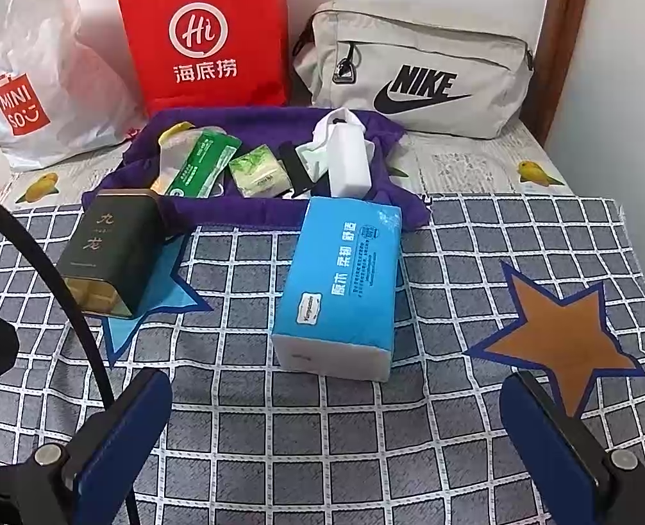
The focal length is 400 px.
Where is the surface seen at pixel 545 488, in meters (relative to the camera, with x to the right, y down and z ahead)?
(0.052, 0.054, 0.071)

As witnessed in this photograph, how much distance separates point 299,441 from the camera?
11.01 inches

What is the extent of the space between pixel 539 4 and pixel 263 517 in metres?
0.865

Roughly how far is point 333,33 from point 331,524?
1.891ft

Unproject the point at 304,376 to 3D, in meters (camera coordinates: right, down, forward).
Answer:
(-0.015, 0.093, 0.312)

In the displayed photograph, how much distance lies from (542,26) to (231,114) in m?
0.607

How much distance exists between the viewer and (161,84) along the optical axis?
1.709ft

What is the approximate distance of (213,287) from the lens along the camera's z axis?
37.2 cm

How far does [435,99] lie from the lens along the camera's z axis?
0.512m

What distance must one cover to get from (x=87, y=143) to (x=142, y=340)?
364 millimetres

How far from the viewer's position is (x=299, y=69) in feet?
1.774

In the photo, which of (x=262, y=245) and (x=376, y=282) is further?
(x=262, y=245)

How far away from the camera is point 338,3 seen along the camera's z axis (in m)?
0.474

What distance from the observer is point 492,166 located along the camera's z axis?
498mm

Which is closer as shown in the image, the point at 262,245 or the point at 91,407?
the point at 91,407

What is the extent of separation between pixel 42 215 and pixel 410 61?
540mm

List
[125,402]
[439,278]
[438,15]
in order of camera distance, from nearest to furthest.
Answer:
1. [125,402]
2. [439,278]
3. [438,15]

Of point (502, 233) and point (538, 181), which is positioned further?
point (538, 181)

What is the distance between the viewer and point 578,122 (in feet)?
1.947

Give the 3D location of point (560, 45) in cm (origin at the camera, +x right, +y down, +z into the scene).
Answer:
(44.6, -41.2, 56.4)

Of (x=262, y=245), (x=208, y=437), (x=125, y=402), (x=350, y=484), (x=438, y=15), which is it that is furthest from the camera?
(x=438, y=15)

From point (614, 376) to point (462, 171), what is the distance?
0.324 m

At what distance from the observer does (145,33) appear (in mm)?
453
